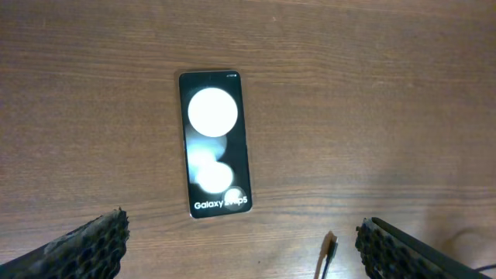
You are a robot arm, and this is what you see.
The phone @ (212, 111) is located 0.209 metres from the end effector's fingertips.
